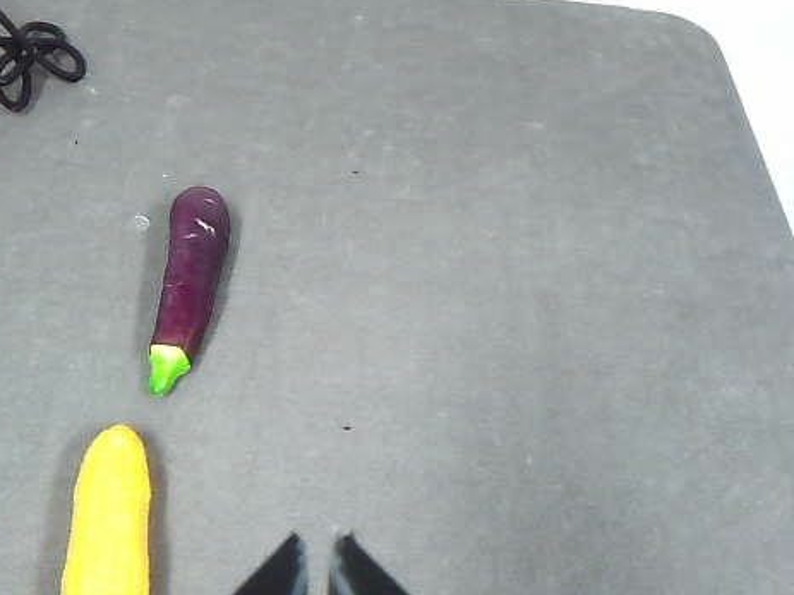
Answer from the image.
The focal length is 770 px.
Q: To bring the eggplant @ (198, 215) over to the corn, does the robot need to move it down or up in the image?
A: down
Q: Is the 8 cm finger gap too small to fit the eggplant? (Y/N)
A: N.
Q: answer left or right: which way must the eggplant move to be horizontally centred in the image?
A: right
